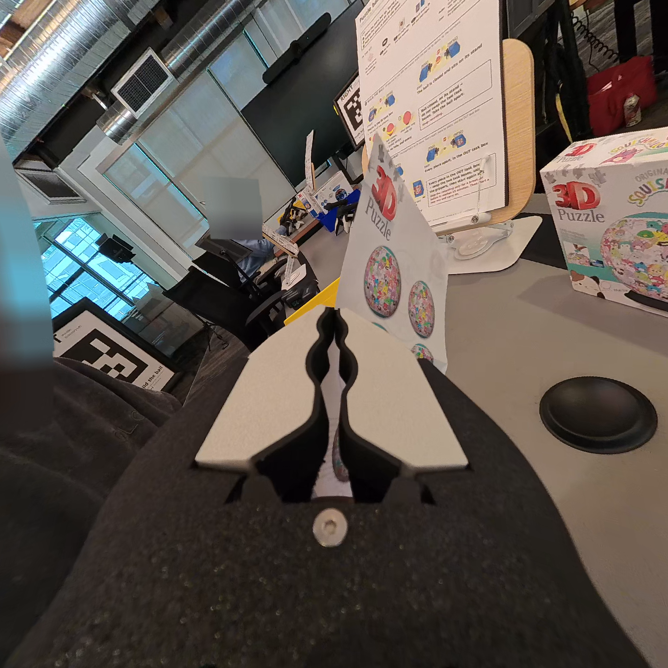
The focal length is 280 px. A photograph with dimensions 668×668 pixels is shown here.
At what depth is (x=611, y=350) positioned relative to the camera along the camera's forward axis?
330mm

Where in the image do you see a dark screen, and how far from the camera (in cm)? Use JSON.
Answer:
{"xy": [300, 119], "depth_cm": 327.7}

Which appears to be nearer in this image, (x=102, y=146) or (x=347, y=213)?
(x=347, y=213)

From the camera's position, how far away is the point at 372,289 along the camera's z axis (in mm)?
154

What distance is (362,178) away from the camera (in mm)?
2217

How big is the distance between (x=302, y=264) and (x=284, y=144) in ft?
8.722

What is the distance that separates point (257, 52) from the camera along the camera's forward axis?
3.983 meters

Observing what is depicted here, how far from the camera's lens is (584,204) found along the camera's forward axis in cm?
30.8

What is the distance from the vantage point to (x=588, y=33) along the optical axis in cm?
258.3

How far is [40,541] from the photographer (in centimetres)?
27.5

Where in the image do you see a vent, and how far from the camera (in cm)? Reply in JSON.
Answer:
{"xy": [142, 85], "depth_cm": 332.2}

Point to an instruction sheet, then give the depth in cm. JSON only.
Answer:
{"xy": [430, 108], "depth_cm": 48.4}

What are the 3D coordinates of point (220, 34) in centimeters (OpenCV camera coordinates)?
(-138.0, -363.1, 339.5)

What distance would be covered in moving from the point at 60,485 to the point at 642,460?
591 millimetres

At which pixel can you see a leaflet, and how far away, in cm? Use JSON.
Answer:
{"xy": [390, 260], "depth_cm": 16.3}

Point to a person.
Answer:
(253, 249)

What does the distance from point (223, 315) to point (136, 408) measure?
0.997 metres

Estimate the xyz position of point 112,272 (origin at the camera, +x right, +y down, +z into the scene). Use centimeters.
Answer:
(-378.0, -104.4, 479.1)

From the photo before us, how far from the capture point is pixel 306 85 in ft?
10.280

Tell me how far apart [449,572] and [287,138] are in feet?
13.527

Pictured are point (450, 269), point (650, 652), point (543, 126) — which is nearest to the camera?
point (650, 652)

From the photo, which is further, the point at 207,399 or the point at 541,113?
the point at 541,113
